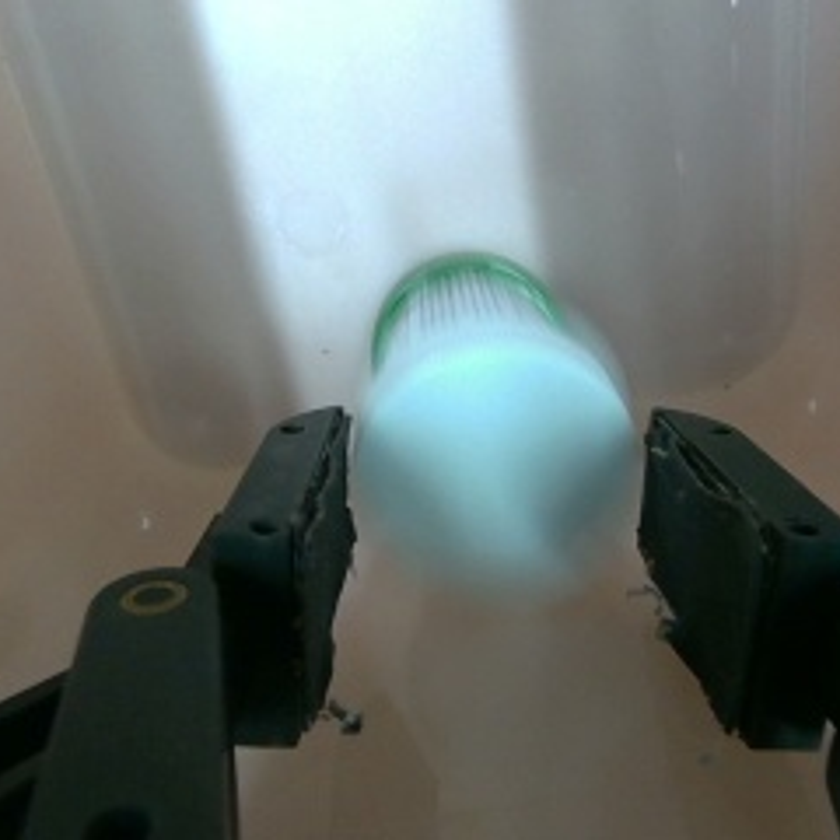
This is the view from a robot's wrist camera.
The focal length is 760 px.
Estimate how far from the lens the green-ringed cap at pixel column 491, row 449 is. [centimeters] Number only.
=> 11.3
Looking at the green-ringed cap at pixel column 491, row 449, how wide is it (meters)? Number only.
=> 0.036
